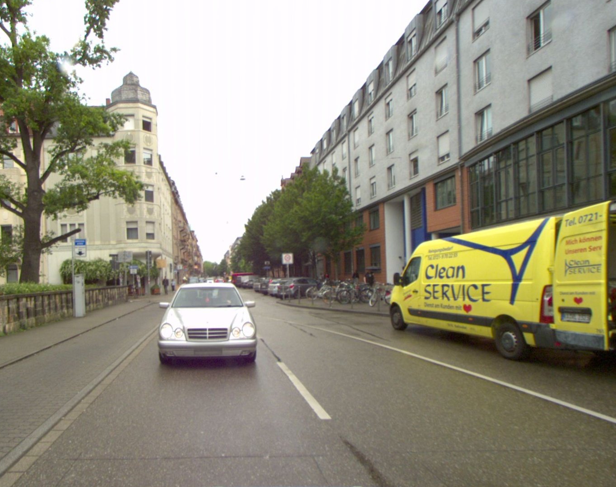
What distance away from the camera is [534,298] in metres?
7.57

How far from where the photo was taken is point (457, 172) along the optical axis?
86.3 feet

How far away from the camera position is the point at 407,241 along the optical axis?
32544 millimetres

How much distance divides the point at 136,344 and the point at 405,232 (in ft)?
93.6

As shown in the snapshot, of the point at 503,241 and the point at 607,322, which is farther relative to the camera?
the point at 503,241

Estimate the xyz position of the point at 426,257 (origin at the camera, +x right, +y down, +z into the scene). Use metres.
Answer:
(2.74, 0.41, 11.03)

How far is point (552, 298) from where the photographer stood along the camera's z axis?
24.3ft

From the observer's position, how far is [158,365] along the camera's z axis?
658 centimetres

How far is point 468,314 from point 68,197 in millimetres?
21413

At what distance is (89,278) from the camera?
35014 mm

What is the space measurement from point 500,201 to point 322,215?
48.3 ft

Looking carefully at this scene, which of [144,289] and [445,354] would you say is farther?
[144,289]

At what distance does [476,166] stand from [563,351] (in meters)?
18.2

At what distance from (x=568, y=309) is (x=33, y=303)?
1341cm

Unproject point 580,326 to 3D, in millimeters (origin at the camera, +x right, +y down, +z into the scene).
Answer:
(3721, 1234, 6737)

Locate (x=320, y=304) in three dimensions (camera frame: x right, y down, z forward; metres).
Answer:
(0.45, 3.26, 22.07)

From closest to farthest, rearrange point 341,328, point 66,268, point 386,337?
point 386,337, point 341,328, point 66,268

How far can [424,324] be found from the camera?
35.4ft

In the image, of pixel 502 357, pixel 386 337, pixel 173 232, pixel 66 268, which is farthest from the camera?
pixel 173 232

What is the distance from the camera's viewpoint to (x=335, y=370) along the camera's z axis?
24.3 ft

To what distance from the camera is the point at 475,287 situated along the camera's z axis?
9.04m

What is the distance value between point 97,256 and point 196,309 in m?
33.1
